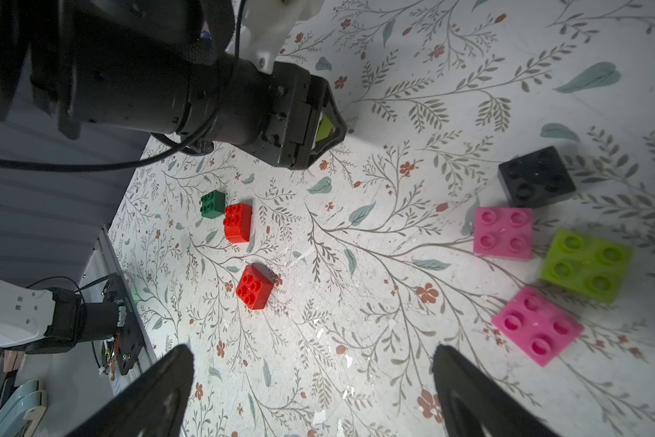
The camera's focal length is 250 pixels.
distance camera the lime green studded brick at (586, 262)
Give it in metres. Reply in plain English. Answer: Looking through the camera, the lime green studded brick at (586, 262) is about 0.144 m away.
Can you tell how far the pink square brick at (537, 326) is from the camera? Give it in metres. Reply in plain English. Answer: The camera sees the pink square brick at (537, 326) at a depth of 0.149 m.
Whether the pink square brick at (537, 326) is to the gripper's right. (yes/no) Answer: Yes
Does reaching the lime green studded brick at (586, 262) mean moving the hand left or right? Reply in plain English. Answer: With respect to the fingers, the lime green studded brick at (586, 262) is located on the right.
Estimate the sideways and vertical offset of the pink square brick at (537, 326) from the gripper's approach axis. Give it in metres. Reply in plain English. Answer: To center the pink square brick at (537, 326) on the tool axis, the gripper moves 0.133 m to the right and 0.033 m down.
